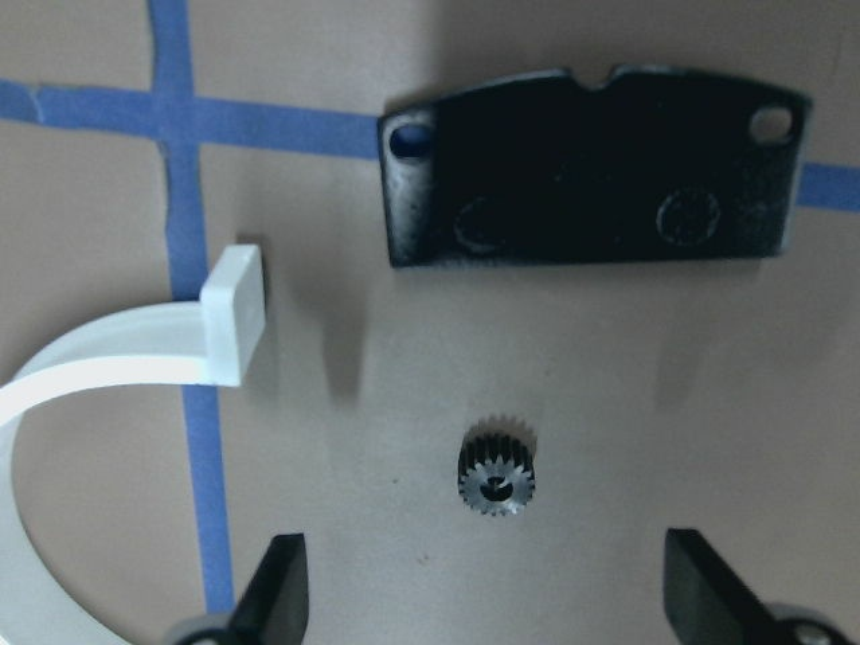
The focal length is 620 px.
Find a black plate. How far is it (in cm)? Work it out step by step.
Position in the image: (591, 167)
Edges: (380, 173), (799, 160)
Apparent size = √((799 − 380)² + (173 − 160)²) = 419 px
Real size ≈ 8.9 cm
Depth = focal length × real size ÷ apparent size = 620 × 8.9 ÷ 419 = 13.2 cm
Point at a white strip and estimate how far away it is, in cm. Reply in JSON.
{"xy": [121, 351], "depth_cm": 14.6}
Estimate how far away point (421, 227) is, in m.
0.140
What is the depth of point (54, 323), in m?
0.167
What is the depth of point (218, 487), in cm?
19.1
